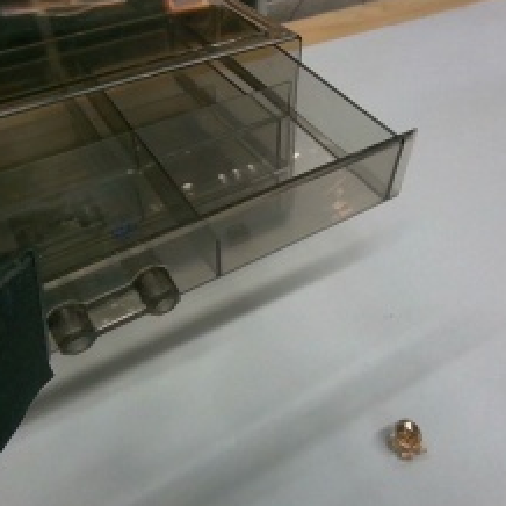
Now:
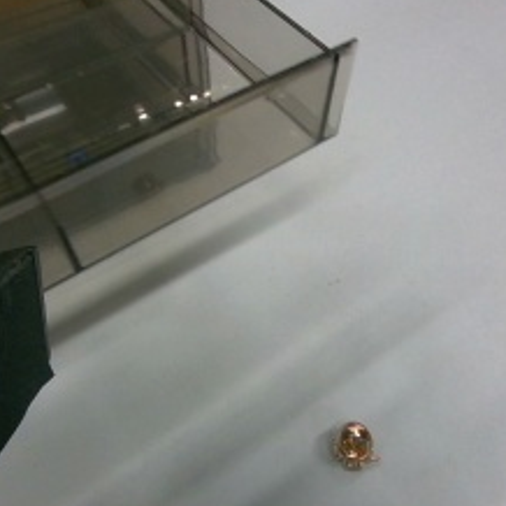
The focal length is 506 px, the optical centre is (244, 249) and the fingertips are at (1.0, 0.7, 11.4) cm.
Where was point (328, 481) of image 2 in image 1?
[386, 467]
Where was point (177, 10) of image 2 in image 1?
[278, 104]
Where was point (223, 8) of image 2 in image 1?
[314, 104]
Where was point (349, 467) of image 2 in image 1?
[402, 457]
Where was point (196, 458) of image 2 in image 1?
[277, 443]
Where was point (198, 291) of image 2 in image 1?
[277, 318]
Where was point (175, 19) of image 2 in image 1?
[276, 111]
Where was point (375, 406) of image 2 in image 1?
[424, 411]
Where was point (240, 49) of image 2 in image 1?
[327, 134]
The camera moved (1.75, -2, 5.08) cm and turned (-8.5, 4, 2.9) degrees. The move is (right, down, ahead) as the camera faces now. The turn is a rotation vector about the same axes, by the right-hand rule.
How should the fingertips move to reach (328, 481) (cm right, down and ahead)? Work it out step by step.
In image 1: (386, 467)
Lens distortion: small
With the camera's turn undone = (386, 467) rotated by (8.5, -4, -2.9) degrees = (351, 374)
Disparity in y = 374 − 481 = -107 px
Pixels from centre = 374 − 249 = 125 px
Depth = (focal length × move down − pixels from centre × move ahead) / disparity = (506 × (-2) − 125 × 5.08) / (-107) = (-1012 − 635) / (-107) = -1647 / (-107) = 15.4 cm
Right of the camera = (x − centre x) × depth / focal length = (328 − 244) × 15.4 / 506 = 2.6 cm
Down from the camera = (y − centre y) × depth / focal length = (481 − 249) × 15.4 / 506 = 7.1 cm
Offset = (right, down, depth) − fingertips = (2.6, 7.1, 15.4) − (1.0, 0.7, 11.4) = (1.6, 6.4, 4.0) cm
Between the fingers? no
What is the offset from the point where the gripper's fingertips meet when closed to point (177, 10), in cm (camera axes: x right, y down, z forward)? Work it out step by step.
In image 1: (278, 104)
Lens distortion: small
With the camera's turn undone = (278, 104) rotated by (8.5, -4, -2.9) degrees = (234, 18)
Disparity in x = 234 − 177 = 57 px
Pixels from centre = 234 − 244 = -10 px
Depth = (focal length × move right − pixels from centre × move ahead) / disparity = (506 × 1.75 − (-10) × 5.08) / 57 = (885.5 − (-50.8)) / 57 = 936.3 / 57 = 16.4 cm
Right of the camera = (x − centre x) × depth / focal length = (177 − 244) × 16.4 / 506 = -2.2 cm
Down from the camera = (y − centre y) × depth / focal length = (10 − 249) × 16.4 / 506 = -7.7 cm
Offset = (right, down, depth) − fingertips = (-2.2, -7.7, 16.4) − (1.0, 0.7, 11.4) = (-3.2, -8.4, 5.0) cm
Between the fingers? no
